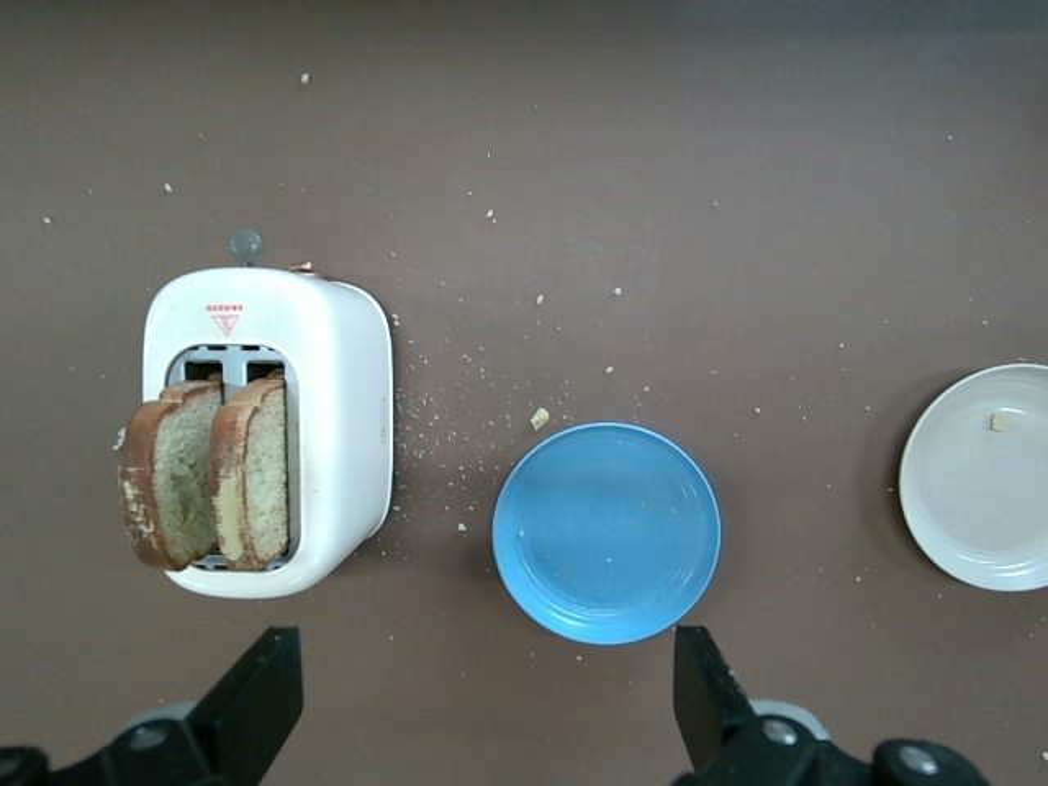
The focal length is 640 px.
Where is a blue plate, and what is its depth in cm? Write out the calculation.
Pixel: (606, 536)
Edges: (527, 454), (685, 612)
Span in pixels = sqrt((685 - 527)^2 + (612 - 454)^2) = 223 px
True span: about 19.6 cm
Distance from the camera = focal length * true span / span in pixels = 640 * 19.6 / 223 = 56.3 cm
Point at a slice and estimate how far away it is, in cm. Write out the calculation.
Pixel: (166, 462)
Edges: (165, 567), (173, 385)
Span in pixels = sqrt((173 - 165)^2 + (567 - 385)^2) = 182 px
True span: about 10.5 cm
Distance from the camera = focal length * true span / span in pixels = 640 * 10.5 / 182 = 36.9 cm
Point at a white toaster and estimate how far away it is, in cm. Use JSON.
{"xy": [241, 323], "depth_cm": 40.4}
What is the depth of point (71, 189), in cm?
55.7
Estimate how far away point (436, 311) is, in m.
0.560
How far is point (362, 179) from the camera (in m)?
0.551
